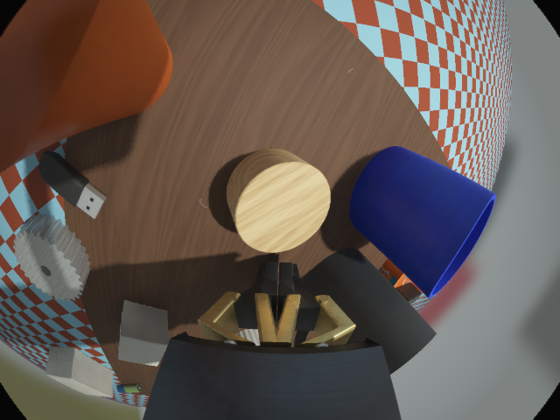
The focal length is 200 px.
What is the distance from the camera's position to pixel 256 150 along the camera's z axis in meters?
0.092

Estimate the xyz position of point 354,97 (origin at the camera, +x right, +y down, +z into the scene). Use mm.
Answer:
(41, -61, 95)

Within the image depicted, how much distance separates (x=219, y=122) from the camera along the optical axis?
0.079m

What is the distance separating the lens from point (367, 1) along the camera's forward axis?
0.211 feet

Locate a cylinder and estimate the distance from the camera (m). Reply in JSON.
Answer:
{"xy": [276, 199], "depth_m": 0.082}

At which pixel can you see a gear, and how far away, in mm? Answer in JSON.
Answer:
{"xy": [62, 255], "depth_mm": 56}

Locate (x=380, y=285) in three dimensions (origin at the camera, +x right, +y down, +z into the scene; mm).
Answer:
(70, 53, 124)

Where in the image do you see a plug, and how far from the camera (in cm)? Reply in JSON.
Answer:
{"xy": [70, 183], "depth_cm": 5.4}

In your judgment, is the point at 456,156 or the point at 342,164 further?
the point at 456,156

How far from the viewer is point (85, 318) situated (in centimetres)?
9.4

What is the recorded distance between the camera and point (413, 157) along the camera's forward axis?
105 millimetres

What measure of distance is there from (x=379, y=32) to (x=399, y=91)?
0.135 feet

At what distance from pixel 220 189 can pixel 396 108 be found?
121mm

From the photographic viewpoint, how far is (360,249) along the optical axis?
0.169 metres

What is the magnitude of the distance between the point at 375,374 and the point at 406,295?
0.282m

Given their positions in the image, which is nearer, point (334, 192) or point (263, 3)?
point (263, 3)

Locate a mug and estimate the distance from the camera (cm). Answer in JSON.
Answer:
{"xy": [369, 306], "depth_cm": 11.2}

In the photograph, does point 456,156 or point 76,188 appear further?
point 456,156

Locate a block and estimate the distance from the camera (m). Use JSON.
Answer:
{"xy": [143, 333], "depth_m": 0.091}

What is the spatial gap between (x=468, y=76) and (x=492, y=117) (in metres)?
0.172

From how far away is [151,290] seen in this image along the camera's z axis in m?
0.107

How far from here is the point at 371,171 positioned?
0.117 metres
